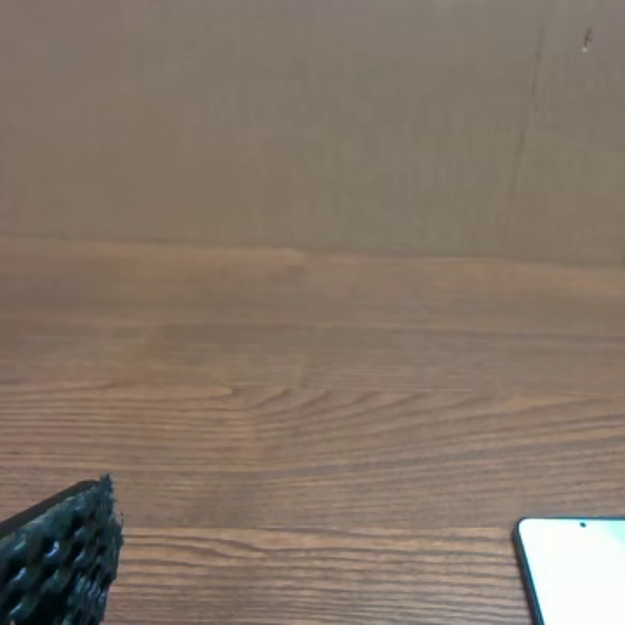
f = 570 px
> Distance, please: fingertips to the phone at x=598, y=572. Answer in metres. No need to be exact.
0.23 metres.
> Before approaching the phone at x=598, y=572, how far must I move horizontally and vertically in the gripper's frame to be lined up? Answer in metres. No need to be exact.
0.11 metres to the right; 0.17 metres down.
